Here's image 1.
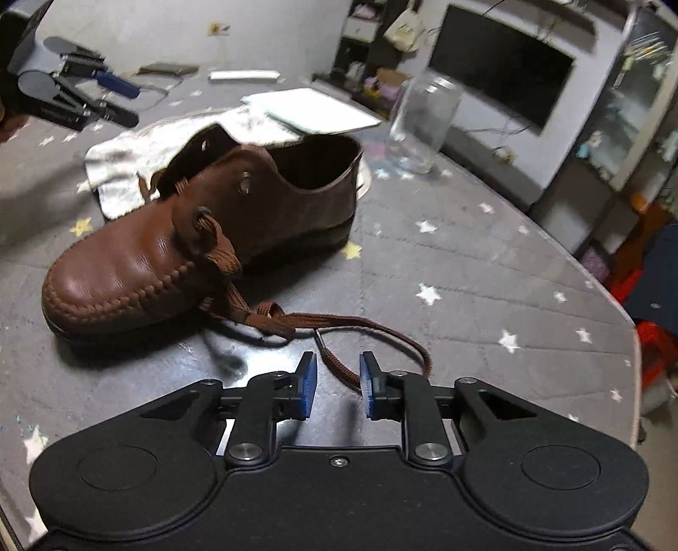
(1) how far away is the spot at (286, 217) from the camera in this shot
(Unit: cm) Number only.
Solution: 18.8
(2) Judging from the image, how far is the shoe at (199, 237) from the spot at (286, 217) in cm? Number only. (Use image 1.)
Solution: 5.6
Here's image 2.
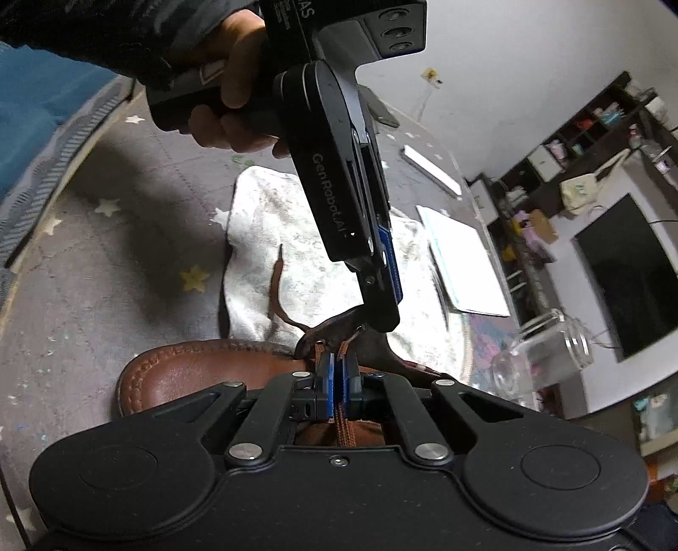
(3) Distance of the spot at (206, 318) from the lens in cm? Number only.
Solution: 22.9
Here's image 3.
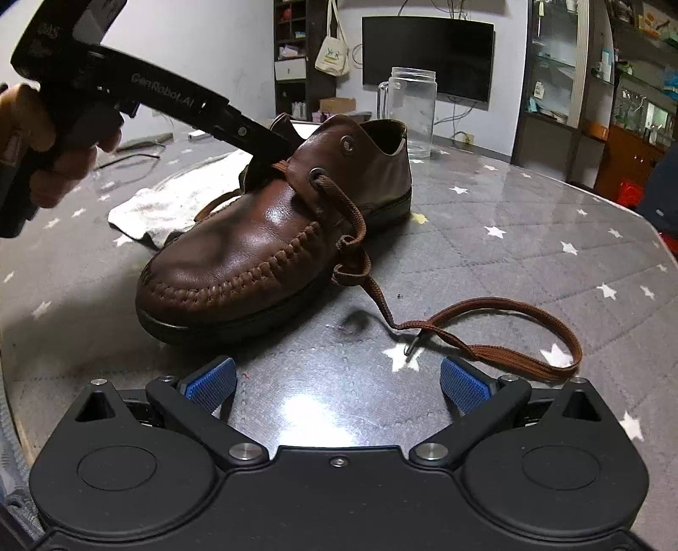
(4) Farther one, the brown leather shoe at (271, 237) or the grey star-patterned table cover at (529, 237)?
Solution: grey star-patterned table cover
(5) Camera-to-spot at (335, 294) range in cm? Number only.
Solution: 20.8
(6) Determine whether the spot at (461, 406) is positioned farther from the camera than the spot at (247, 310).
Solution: No
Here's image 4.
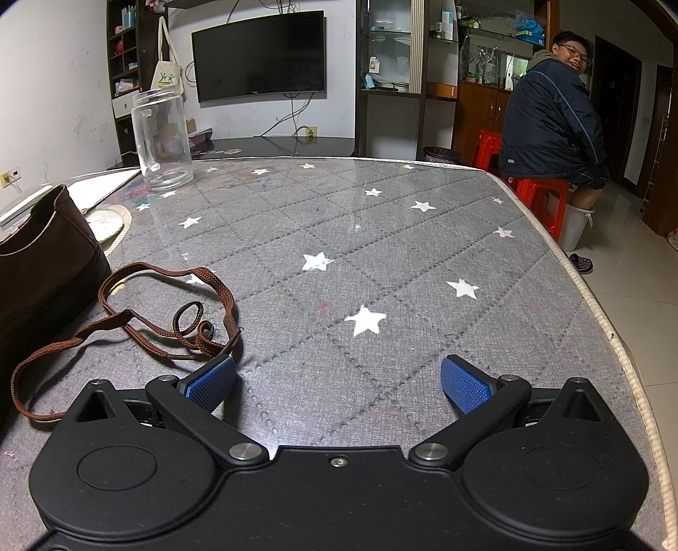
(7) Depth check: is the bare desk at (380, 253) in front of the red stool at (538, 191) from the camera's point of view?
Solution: Yes
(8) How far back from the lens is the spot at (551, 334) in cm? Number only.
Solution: 16.3
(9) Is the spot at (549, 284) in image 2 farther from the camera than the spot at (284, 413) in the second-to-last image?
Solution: Yes
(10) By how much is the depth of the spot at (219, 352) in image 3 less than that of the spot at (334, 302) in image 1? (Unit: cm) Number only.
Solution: 6.4
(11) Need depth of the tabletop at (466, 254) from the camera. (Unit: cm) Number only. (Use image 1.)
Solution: 31.9
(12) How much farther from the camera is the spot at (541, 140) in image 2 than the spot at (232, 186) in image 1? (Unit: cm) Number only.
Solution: 185.0
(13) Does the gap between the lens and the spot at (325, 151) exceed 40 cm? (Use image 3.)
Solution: No
